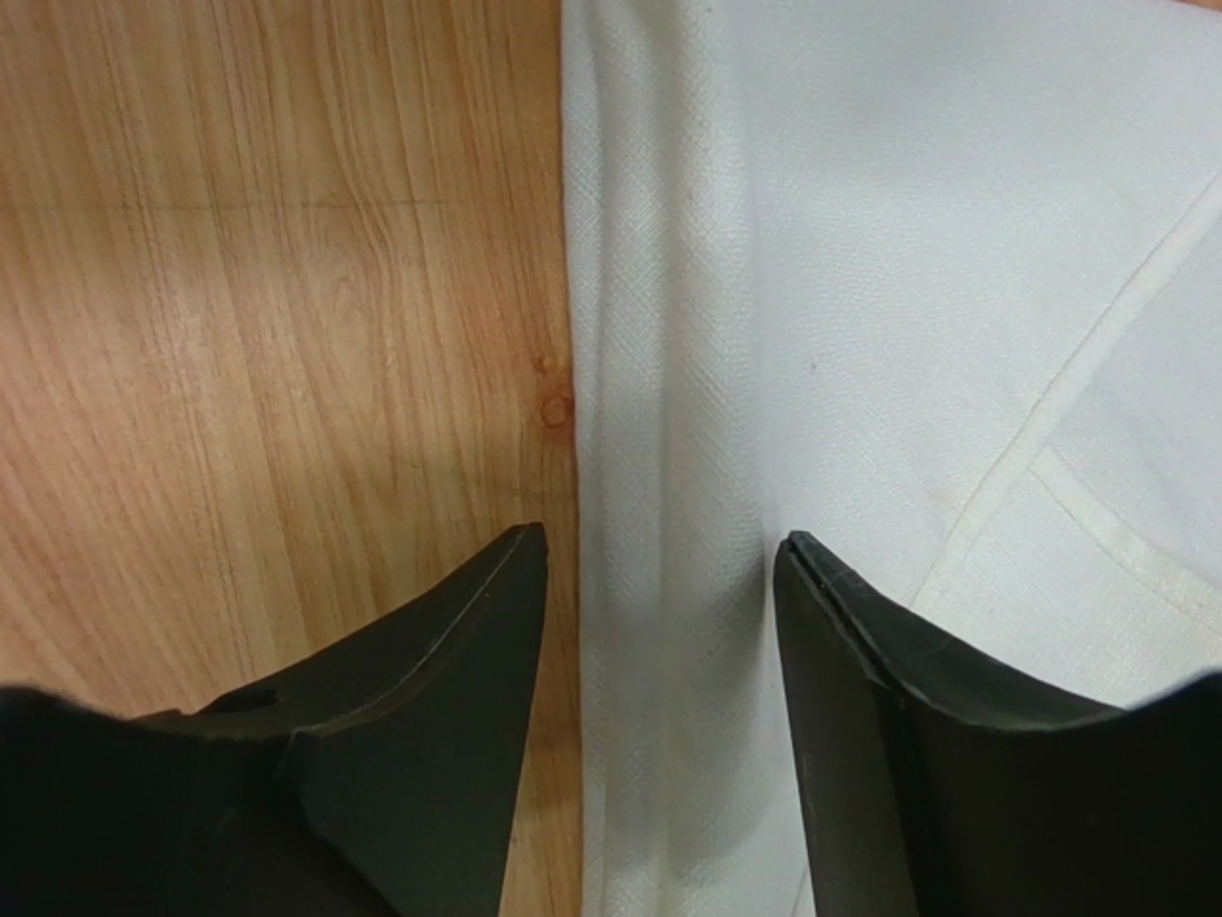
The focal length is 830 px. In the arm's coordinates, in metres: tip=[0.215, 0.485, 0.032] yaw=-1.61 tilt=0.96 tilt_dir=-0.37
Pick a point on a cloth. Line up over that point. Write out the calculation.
Cloth: pixel (1007, 329)
Spot straight below the gripper: (656, 549)
Error right in the image ~ 0.092 m
Error up in the image ~ 0.046 m
Image right, in the arm's axes = (cos(yaw), sin(yaw)) = (cos(-1.61), sin(-1.61)) = (-0.039, -0.999)
Image up, in the arm's axes = (-sin(yaw), cos(yaw)) = (0.999, -0.039)
Move = error right * image right + error up * image up = 0.092 * (-0.039, -0.999) + 0.046 * (0.999, -0.039) = (0.042, -0.094) m
Target = tip + move = (0.215, 0.485) + (0.042, -0.094) = (0.257, 0.391) m
Distance to move = sqrt(0.042**2 + (-0.094)**2) = 0.103 m
Already lined up (within 0.02 m)? 0.103 >= 0.02, so no
